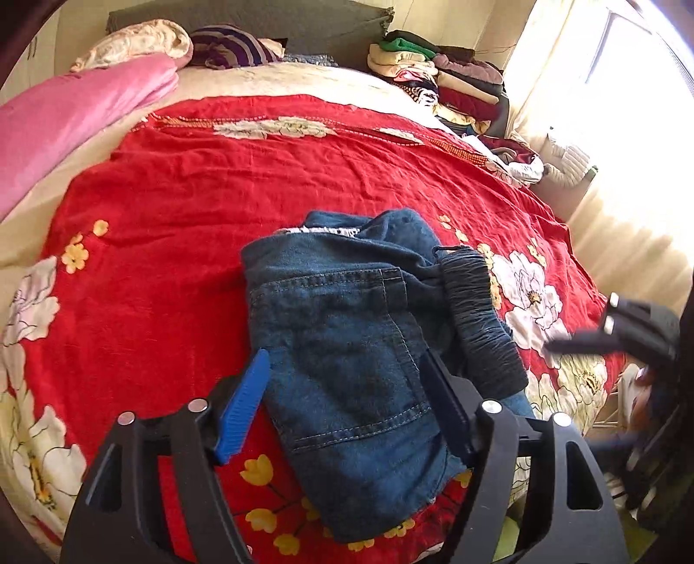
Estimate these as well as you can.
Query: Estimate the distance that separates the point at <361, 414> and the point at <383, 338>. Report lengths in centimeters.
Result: Just about 4.6 cm.
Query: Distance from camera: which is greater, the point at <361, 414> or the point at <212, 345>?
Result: The farther one is the point at <212, 345>.
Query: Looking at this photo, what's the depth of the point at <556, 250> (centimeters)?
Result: I'd estimate 38.4 cm.
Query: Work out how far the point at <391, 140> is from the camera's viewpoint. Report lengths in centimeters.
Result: Somewhere near 44.8 cm.
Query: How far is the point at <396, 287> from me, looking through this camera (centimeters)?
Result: The depth is 16.8 cm.
